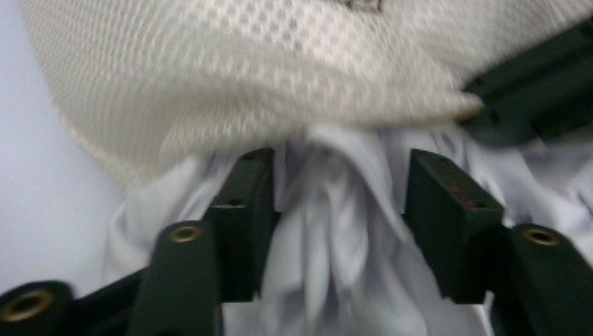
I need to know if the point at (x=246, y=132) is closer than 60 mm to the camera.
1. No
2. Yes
1. No

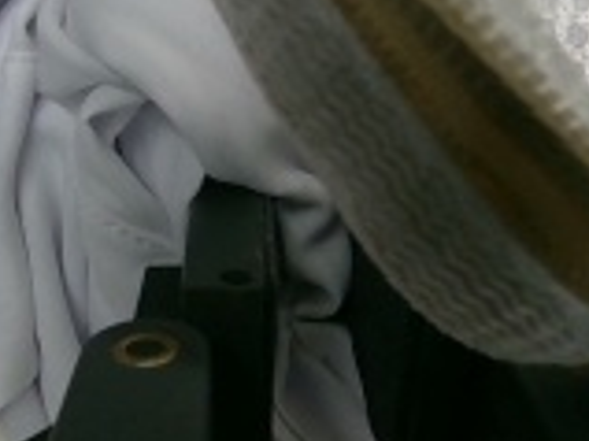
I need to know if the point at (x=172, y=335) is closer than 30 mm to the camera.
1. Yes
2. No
2. No

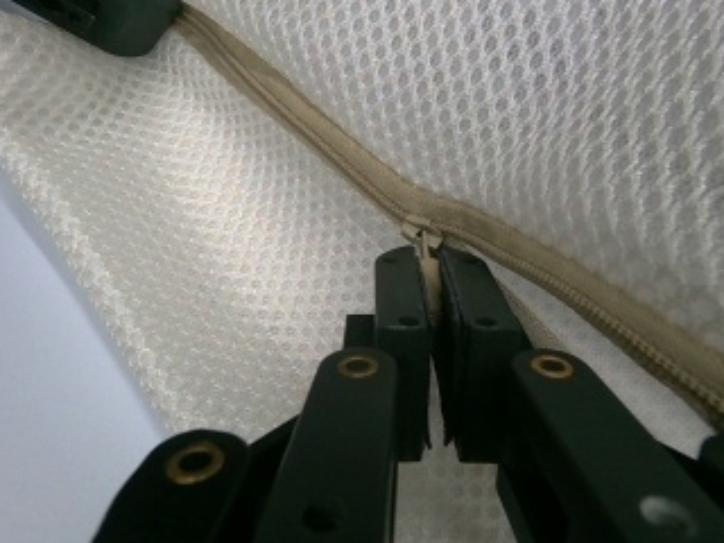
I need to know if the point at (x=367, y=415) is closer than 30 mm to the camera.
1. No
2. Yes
1. No

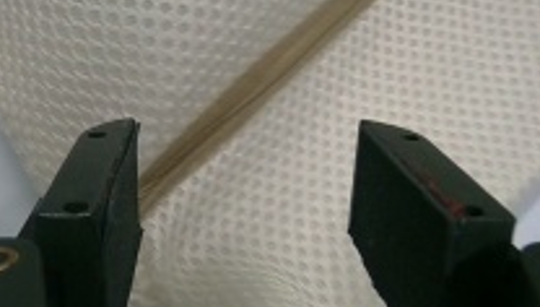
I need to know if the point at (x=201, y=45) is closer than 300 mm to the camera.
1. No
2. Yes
2. Yes

